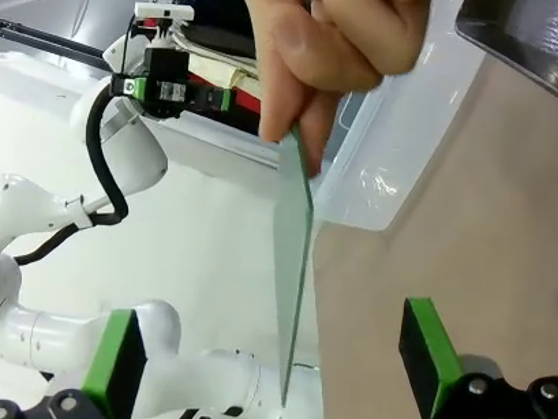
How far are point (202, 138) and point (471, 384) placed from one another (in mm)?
1982

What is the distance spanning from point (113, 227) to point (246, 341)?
80.4 centimetres

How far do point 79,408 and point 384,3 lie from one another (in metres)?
0.166

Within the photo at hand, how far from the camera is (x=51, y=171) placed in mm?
1811

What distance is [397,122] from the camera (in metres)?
0.483

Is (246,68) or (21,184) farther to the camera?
(246,68)

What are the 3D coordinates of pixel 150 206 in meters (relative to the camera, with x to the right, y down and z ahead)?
(-0.502, -0.007, 1.882)

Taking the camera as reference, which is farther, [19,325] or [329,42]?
[19,325]

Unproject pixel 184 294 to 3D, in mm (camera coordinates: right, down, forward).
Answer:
(-406, 371, 2089)

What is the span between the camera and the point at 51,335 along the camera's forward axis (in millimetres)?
748

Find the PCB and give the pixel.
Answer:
(294, 273)

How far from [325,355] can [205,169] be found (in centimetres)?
131.1

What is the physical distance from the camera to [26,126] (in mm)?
1714

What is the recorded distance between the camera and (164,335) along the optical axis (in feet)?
2.668

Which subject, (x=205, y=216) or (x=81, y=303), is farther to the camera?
(x=81, y=303)

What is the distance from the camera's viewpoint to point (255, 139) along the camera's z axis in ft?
7.051

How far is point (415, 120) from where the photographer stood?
48.7 centimetres

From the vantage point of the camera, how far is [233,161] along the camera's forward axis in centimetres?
197.3
